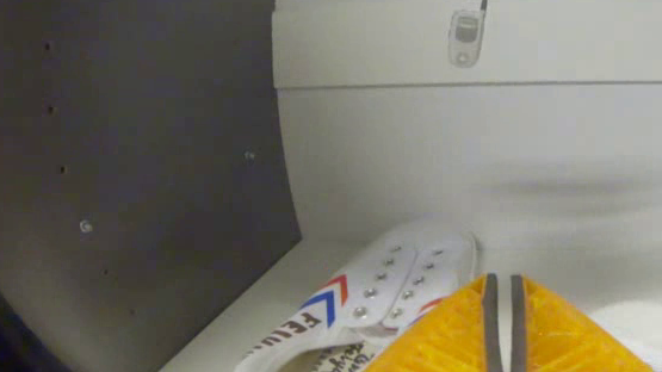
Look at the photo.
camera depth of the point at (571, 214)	26.3 centimetres.
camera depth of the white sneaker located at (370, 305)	21.0 centimetres.
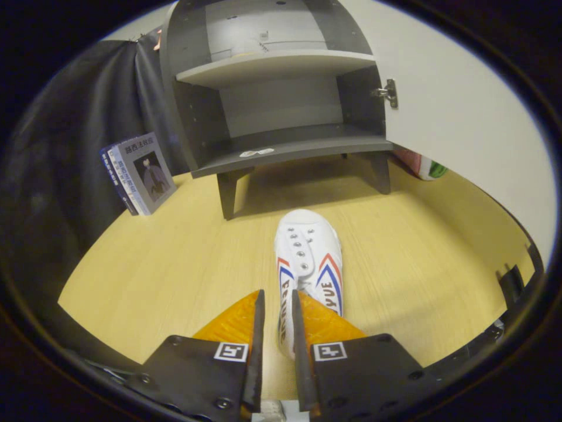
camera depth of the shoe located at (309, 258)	19.4 centimetres.
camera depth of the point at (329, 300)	15.5 centimetres.
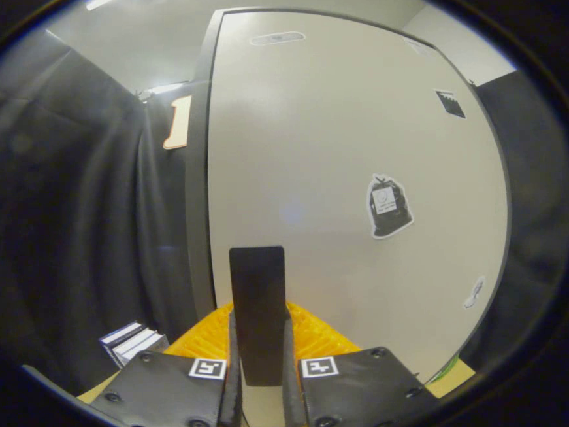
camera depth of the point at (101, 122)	44.9 centimetres.
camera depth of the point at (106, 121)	47.0 centimetres.
